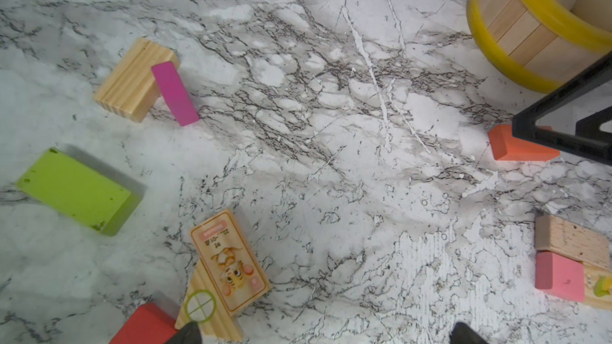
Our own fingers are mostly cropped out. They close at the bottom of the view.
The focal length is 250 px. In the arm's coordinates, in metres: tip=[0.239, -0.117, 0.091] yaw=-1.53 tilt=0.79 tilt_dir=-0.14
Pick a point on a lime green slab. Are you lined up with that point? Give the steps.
Lime green slab: at (59, 181)
Spot straight below the gripper: (298, 310)
Error right in the picture ≈ -0.156 m
Error up in the picture ≈ 0.075 m
Picture right, in the arm's axes = (cos(yaw), sin(yaw)) = (cos(-1.53), sin(-1.53)) = (0.041, -0.999)
Picture up, in the arm's axes = (-sin(yaw), cos(yaw)) = (0.999, 0.041)
Move = error right × picture right + error up × picture up = -0.156 × (0.041, -0.999) + 0.075 × (0.999, 0.041) = (0.069, 0.159) m
New position = tip + move = (0.239, -0.117) + (0.069, 0.159) = (0.308, 0.042) m
Distance to move = √(0.069² + 0.159²) = 0.173 m
Lined up (within 0.02 m)? 0.173 ≥ 0.02, so no
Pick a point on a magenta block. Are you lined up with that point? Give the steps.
Magenta block: at (174, 92)
Spot straight below the gripper: (298, 310)
Error right in the picture ≈ -0.093 m
Error up in the picture ≈ 0.135 m
Picture right, in the arm's axes = (cos(yaw), sin(yaw)) = (cos(-1.53), sin(-1.53)) = (0.041, -0.999)
Picture up, in the arm's axes = (-sin(yaw), cos(yaw)) = (0.999, 0.041)
Move = error right × picture right + error up × picture up = -0.093 × (0.041, -0.999) + 0.135 × (0.999, 0.041) = (0.131, 0.098) m
New position = tip + move = (0.239, -0.117) + (0.131, 0.098) = (0.370, -0.019) m
Distance to move = √(0.131² + 0.098²) = 0.164 m
Lined up (within 0.02 m)? 0.164 ≥ 0.02, so no
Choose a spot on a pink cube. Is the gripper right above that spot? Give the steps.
Pink cube: at (559, 272)
Spot straight below the gripper: (298, 310)
Error right in the picture ≈ 0.211 m
Error up in the picture ≈ 0.023 m
Picture right, in the arm's axes = (cos(yaw), sin(yaw)) = (cos(-1.53), sin(-1.53)) = (0.041, -0.999)
Picture up, in the arm's axes = (-sin(yaw), cos(yaw)) = (0.999, 0.041)
Move = error right × picture right + error up × picture up = 0.211 × (0.041, -0.999) + 0.023 × (0.999, 0.041) = (0.032, -0.210) m
New position = tip + move = (0.239, -0.117) + (0.032, -0.210) = (0.271, -0.327) m
Distance to move = √(0.032² + (-0.210)²) = 0.212 m
Lined up (within 0.02 m)? 0.212 ≥ 0.02, so no
